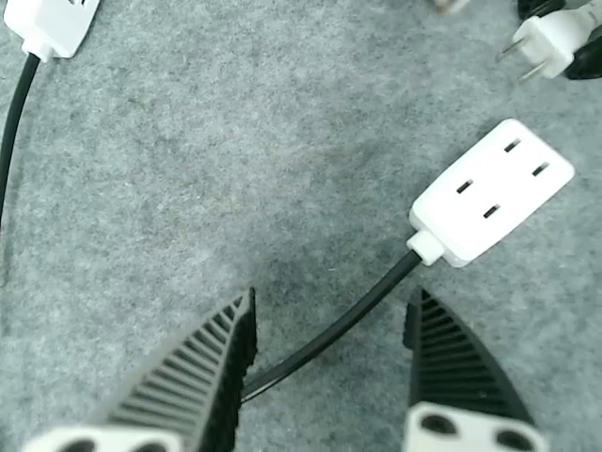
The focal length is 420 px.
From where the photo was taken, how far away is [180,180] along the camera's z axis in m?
0.19

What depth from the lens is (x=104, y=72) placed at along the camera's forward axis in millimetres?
213

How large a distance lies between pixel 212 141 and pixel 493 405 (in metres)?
0.15

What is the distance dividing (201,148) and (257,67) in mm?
47

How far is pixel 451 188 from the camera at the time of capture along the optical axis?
14.9 centimetres

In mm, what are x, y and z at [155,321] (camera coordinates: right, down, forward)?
(-58, 39, 173)

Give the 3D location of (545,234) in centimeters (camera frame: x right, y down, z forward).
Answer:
(9.2, 0.3, 15.9)

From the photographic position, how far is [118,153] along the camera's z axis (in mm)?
198

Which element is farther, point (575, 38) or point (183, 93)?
point (183, 93)

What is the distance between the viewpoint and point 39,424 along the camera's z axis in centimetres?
16.9

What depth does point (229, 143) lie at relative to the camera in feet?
0.63

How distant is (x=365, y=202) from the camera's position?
6.83 inches

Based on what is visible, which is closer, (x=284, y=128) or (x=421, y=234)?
(x=421, y=234)

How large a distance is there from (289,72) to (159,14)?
0.08 m

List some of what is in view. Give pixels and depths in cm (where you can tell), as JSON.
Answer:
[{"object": "springy black cord", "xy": [339, 325]}, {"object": "white outlet socket block", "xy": [491, 193], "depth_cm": 14.5}]

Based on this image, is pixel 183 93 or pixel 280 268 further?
pixel 183 93

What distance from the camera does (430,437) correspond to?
7.2 cm

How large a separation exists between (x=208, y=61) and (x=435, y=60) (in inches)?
4.14
